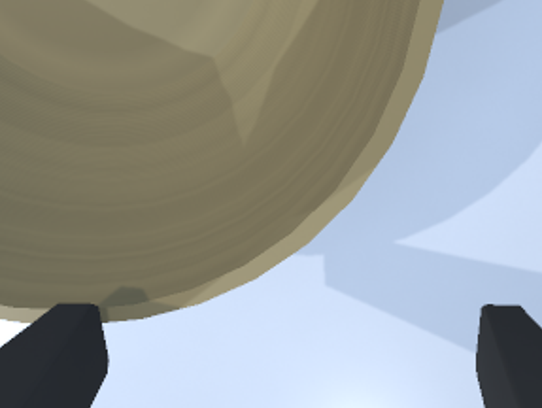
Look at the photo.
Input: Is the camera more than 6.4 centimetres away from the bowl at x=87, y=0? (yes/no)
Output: yes
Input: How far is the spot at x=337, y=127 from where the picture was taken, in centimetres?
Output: 10 centimetres
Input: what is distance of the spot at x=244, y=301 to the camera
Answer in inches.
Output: 6 inches
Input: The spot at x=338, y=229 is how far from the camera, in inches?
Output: 6 inches
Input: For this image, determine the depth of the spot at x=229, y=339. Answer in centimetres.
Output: 16 centimetres
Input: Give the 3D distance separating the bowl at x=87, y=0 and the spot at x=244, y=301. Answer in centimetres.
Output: 7 centimetres
